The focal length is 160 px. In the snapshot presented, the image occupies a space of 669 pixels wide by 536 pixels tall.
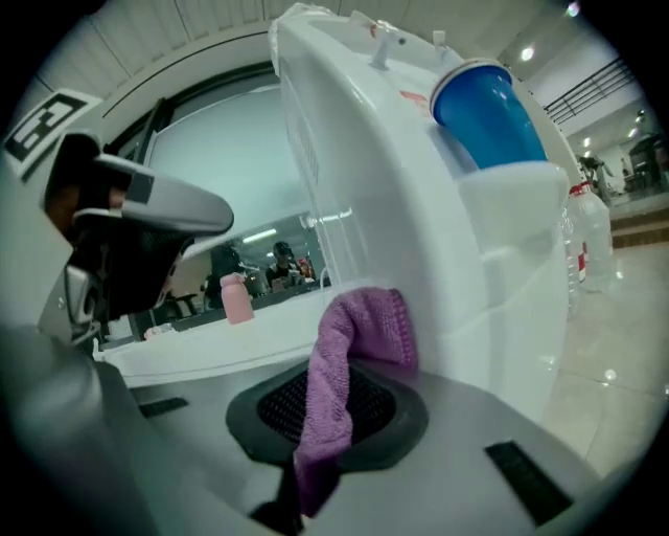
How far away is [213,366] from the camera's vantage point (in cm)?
32.8

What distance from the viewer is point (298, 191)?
73.6cm

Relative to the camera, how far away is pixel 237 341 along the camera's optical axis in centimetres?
34.3

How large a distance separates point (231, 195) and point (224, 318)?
615 mm

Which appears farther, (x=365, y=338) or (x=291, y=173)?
(x=291, y=173)

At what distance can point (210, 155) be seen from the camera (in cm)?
67.4

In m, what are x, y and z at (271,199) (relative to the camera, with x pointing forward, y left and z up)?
(0.716, 0.319, 0.364)

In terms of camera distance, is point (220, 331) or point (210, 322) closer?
point (220, 331)

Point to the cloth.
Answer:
[331, 373]

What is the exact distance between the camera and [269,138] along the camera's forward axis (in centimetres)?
72.9

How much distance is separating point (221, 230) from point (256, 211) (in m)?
0.724

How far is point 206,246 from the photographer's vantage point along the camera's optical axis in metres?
0.654

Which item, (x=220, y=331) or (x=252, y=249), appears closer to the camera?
(x=220, y=331)

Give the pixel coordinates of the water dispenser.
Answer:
(397, 168)

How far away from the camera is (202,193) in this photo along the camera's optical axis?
0.079 metres

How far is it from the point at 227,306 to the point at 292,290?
0.281m

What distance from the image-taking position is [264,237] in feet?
2.678

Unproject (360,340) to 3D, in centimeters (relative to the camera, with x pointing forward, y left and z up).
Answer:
(9.7, -1.6, -4.4)

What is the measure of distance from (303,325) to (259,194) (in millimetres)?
695
